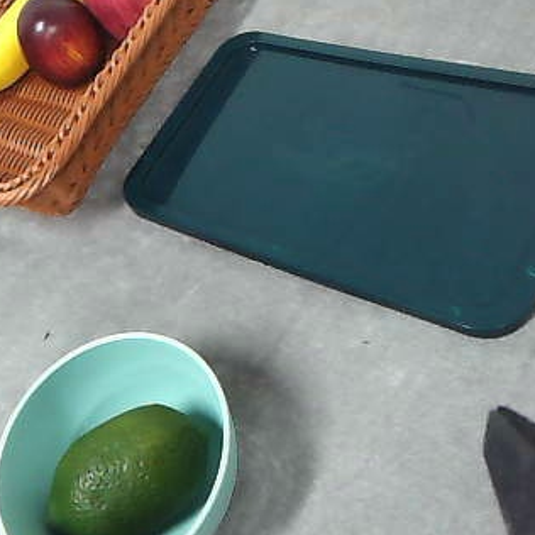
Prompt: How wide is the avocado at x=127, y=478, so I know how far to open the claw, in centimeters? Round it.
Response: 6 centimeters

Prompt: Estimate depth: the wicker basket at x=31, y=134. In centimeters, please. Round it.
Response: 57 centimeters

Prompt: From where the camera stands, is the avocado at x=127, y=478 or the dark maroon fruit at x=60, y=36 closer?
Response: The avocado

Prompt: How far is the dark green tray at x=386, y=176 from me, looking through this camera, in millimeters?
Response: 441 millimeters

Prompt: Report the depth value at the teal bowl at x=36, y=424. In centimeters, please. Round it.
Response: 38 centimeters

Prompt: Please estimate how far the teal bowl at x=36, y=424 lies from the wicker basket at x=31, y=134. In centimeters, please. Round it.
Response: 26 centimeters

